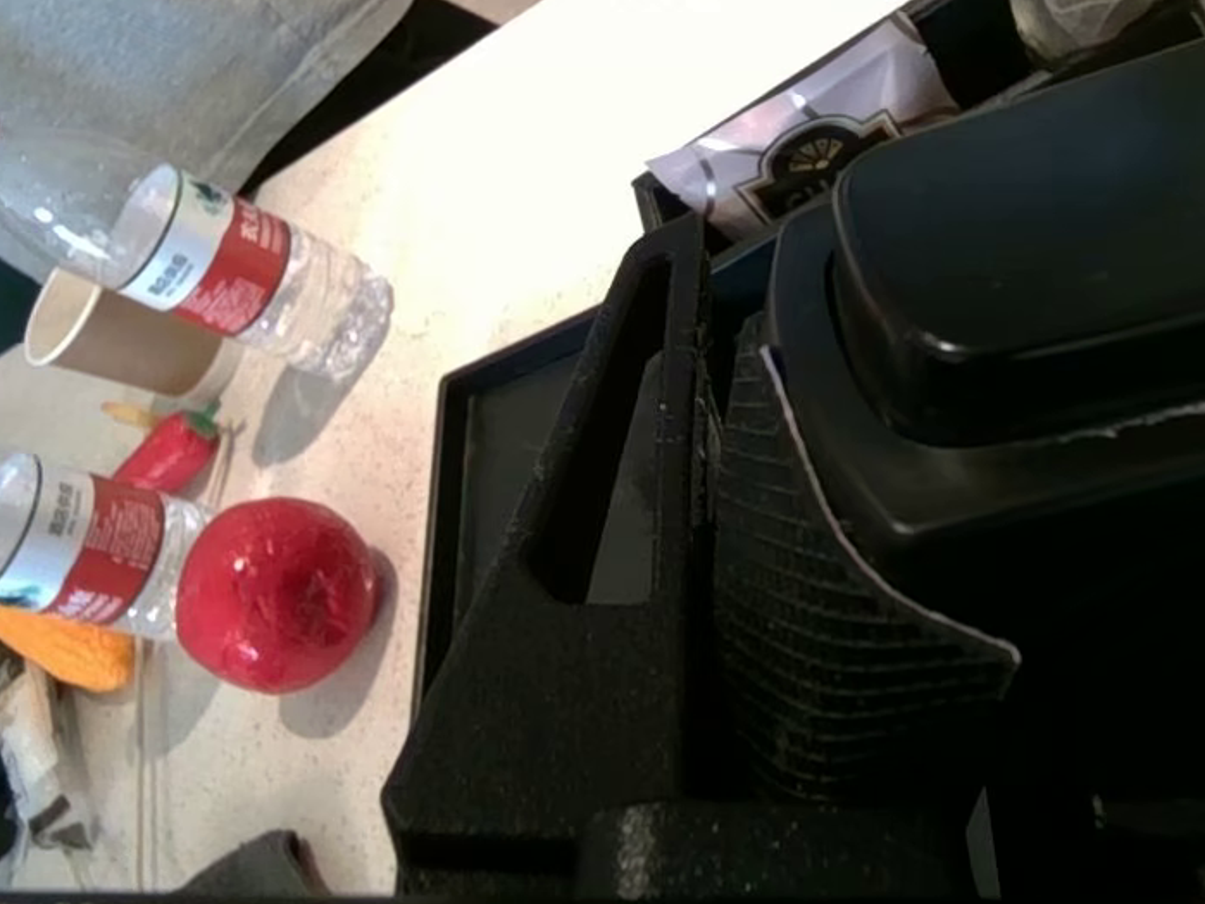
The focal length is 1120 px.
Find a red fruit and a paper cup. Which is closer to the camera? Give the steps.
Red fruit: at (280, 571), depth ≈ 44.1 cm
Paper cup: at (95, 333), depth ≈ 59.6 cm
Compare the depths: 44.1 < 59.6
Closer to the camera: red fruit
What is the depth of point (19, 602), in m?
0.471
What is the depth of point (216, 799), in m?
0.501
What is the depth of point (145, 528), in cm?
49.9
